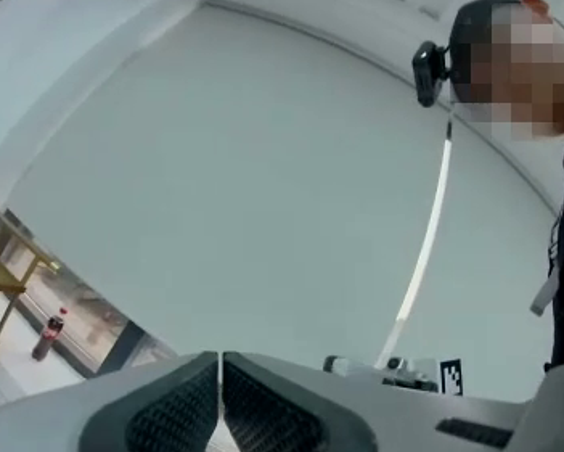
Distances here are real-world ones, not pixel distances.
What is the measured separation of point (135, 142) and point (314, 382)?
3.608 feet

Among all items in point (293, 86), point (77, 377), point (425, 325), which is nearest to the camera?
point (77, 377)

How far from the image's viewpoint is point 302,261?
2.910 feet

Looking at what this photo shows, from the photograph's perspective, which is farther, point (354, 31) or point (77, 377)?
point (354, 31)

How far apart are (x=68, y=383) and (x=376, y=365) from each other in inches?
45.02

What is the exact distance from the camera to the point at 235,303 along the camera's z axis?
79.3 centimetres

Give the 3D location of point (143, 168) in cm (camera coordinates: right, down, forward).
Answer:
(-54.6, -24.3, 85.6)

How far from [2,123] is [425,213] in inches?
74.40

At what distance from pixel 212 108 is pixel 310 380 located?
1137 mm

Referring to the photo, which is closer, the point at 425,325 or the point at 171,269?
the point at 171,269

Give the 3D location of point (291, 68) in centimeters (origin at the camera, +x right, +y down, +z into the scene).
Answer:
(8.4, -82.3, 117.7)

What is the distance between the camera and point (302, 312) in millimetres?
835

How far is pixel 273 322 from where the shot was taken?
80.5 centimetres

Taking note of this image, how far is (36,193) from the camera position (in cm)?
71.3

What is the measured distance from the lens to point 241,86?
42.32 inches

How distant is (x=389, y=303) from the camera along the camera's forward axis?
91.7 centimetres

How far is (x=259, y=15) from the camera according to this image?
4.215 ft

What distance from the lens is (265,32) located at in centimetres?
125.1

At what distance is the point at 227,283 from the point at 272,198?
36.2 cm

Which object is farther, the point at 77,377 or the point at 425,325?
the point at 425,325

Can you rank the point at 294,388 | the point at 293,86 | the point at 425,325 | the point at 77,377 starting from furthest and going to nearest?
the point at 293,86
the point at 425,325
the point at 77,377
the point at 294,388

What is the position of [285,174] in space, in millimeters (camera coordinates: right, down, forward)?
(16, -205, 972)

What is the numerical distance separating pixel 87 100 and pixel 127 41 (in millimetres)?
400
